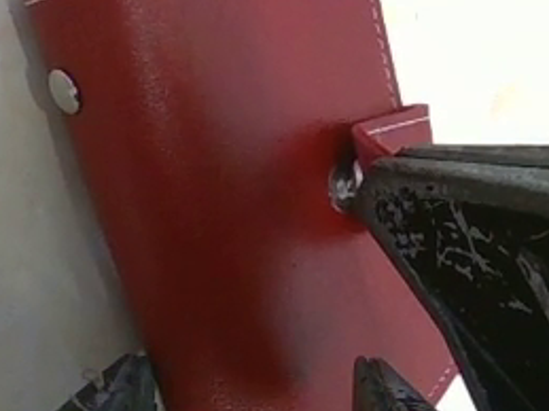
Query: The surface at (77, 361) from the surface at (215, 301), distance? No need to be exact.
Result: About 1 in.
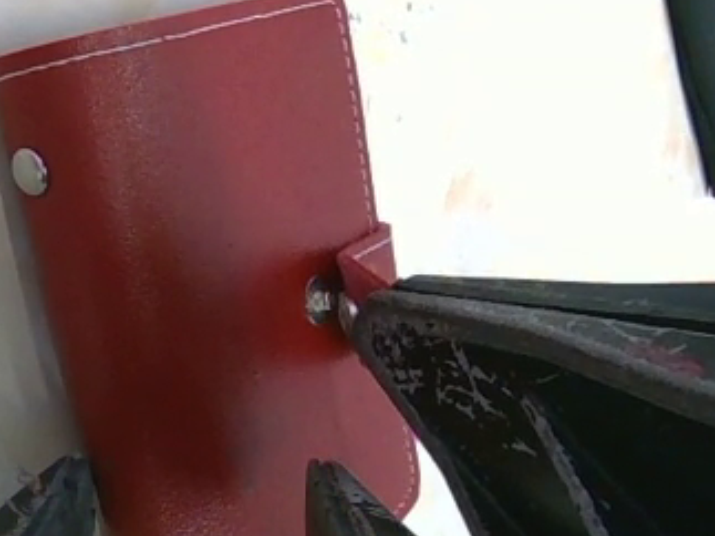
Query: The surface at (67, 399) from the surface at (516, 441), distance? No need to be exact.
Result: About 3 in.
